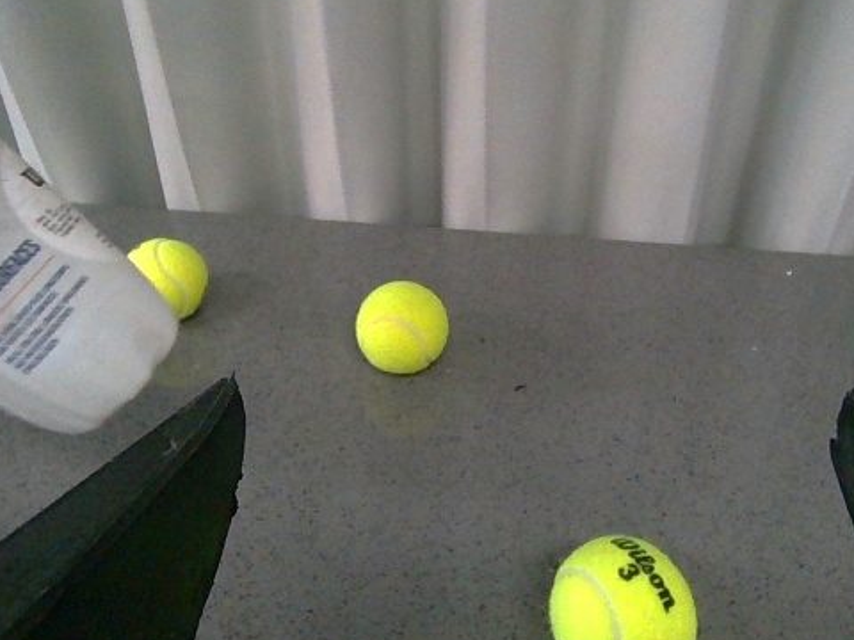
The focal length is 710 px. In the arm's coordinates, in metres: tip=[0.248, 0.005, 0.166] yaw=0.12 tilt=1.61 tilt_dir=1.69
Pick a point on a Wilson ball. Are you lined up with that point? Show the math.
Wilson ball: pixel (621, 596)
Where the gripper would land if it went straight down: below the image
Offset right in the image ~ 0.053 m
Offset up in the image ~ 0.116 m
Image right, in the arm's axes = (cos(yaw), sin(yaw)) = (cos(0.12), sin(0.12)) = (0.993, 0.120)
Image up, in the arm's axes = (-sin(yaw), cos(yaw)) = (-0.120, 0.993)
Move = offset right * image right + offset up * image up = 0.053 * (0.993, 0.120) + 0.116 * (-0.120, 0.993) = (0.039, 0.122) m
Target = tip + move = (0.248, 0.005) + (0.039, 0.122) = (0.287, 0.127) m
Length of the move = sqrt(0.039**2 + 0.122**2) = 0.128 m
Lined up (within 0.02 m)? 0.128 >= 0.02, so no
